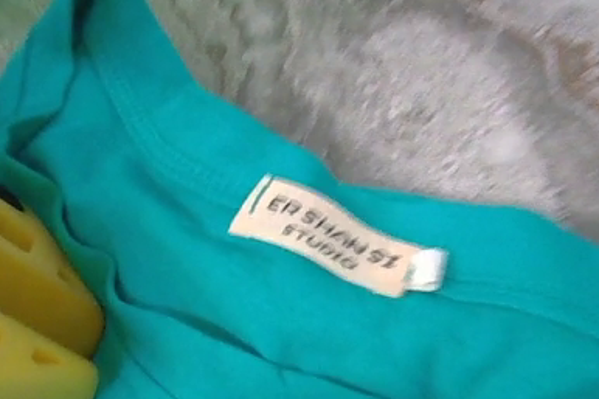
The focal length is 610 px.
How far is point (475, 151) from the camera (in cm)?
16.2
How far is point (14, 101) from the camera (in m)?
0.183
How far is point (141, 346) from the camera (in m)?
0.136
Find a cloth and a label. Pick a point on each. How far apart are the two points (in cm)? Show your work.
Cloth: pixel (478, 357), depth ~ 11.6 cm
Label: pixel (331, 236), depth ~ 13.3 cm
Difference in the image plane ~ 3.8 cm
Depth difference = 13.3 - 11.6 = 1.7 cm
Distance = sqrt(difference in the image plane**2 + depth difference**2) = sqrt(3.8**2 + 1.7**2) = 4.2 cm
